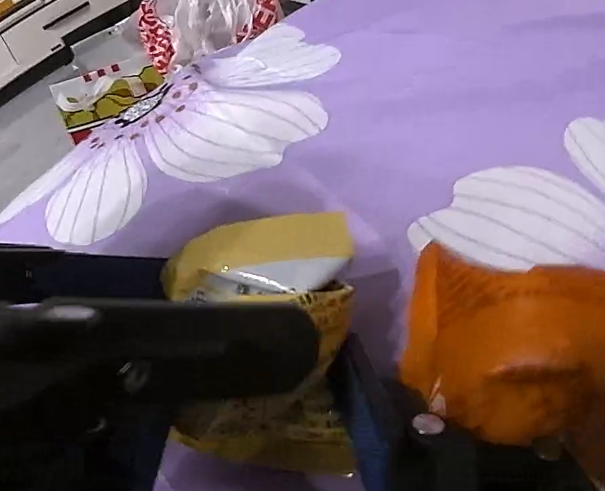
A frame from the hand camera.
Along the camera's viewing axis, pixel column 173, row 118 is 22.2 cm out.
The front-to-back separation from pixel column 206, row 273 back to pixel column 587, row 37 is 12.0 cm.
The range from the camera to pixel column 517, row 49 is 22.1 cm.
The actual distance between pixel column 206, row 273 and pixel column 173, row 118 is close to 14.9 cm.
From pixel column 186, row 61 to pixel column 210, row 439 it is 60.4 cm.
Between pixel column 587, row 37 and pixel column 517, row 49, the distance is 7.8 cm.
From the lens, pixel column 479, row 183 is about 16.6 cm away.
